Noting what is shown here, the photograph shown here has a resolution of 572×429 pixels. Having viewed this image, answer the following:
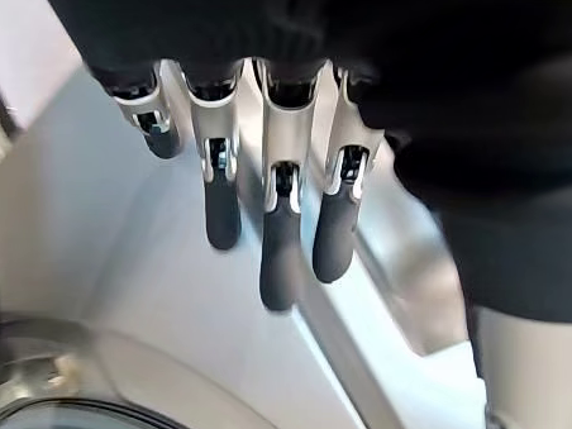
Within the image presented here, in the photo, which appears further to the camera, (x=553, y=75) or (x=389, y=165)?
(x=389, y=165)

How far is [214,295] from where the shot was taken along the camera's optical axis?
0.189 metres

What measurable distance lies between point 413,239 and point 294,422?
0.102m

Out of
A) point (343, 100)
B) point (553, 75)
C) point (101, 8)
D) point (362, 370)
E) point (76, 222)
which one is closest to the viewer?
point (553, 75)

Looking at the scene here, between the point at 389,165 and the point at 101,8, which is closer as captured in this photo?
the point at 101,8

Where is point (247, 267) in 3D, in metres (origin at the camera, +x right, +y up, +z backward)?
(-0.018, -0.025, -0.183)

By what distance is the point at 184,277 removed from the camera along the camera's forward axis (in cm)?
19.5

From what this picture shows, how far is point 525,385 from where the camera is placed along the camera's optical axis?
3.07 inches

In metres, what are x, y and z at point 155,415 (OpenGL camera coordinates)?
(-0.075, -0.114, -0.209)

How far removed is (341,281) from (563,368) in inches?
3.87

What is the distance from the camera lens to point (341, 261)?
6.42 inches

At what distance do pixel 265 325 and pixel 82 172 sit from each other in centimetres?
13.1

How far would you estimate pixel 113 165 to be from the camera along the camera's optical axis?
20.6 cm

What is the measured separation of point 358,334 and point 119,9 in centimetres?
14.2

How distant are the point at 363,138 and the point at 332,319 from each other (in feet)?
0.261

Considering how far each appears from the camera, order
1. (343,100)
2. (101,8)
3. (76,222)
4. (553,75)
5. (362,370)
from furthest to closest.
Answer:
(76,222) → (362,370) → (343,100) → (101,8) → (553,75)

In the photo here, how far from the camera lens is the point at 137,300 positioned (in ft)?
0.671

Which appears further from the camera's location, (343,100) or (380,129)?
(343,100)

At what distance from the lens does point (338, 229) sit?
15.6cm

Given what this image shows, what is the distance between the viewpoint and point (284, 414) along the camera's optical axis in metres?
0.180

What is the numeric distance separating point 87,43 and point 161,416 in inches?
7.81

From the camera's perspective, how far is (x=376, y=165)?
163mm

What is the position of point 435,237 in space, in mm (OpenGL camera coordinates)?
(58, -9, -158)
